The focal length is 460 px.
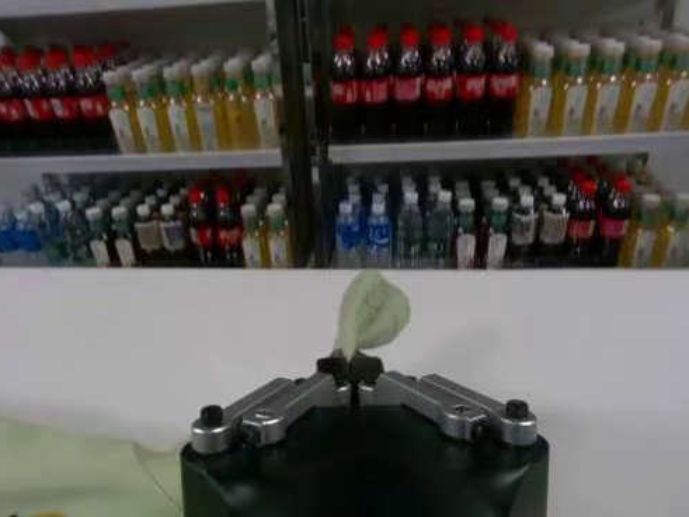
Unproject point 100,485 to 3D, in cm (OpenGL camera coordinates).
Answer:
(-13.2, -12.2, -24.3)

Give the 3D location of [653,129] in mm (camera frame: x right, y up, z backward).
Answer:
(685, 285, -1024)

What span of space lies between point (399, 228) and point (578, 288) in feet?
2.602

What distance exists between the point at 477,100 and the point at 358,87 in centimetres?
27.1

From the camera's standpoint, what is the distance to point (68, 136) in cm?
115.7

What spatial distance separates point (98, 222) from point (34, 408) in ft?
3.523

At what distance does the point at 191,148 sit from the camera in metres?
1.137

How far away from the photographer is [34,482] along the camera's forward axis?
0.807 feet

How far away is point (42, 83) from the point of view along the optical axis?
1.092m

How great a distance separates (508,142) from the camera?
103.1 cm

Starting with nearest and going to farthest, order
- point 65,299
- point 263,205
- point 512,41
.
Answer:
point 65,299, point 512,41, point 263,205

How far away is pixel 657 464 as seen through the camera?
23.5 cm

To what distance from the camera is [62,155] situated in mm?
1147

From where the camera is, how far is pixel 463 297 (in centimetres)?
37.5

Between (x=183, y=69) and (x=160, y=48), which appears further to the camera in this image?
(x=160, y=48)

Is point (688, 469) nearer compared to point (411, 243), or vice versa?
point (688, 469)

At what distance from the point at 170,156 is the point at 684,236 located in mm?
1246

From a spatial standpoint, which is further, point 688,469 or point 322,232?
point 322,232

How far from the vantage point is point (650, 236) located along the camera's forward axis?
1097mm

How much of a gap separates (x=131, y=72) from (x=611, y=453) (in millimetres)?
1222

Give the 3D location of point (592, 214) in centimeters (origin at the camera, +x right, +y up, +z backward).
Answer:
(58.8, 10.5, -109.3)

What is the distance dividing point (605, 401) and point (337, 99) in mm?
919

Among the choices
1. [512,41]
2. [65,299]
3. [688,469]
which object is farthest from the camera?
[512,41]
